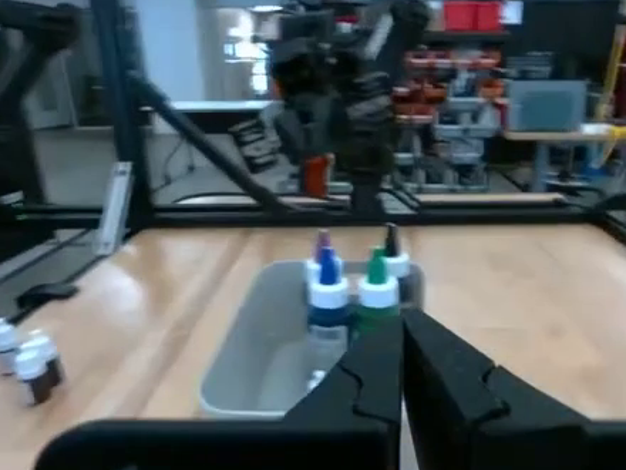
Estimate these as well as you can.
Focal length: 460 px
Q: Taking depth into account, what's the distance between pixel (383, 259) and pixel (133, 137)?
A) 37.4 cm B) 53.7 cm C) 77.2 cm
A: B)
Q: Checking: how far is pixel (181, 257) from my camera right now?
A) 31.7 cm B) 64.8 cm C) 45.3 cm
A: B)
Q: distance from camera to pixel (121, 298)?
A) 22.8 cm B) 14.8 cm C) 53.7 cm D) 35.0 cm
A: C)
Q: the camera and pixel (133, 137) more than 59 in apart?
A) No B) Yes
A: A)
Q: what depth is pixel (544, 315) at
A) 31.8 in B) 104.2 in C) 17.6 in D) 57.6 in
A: C)
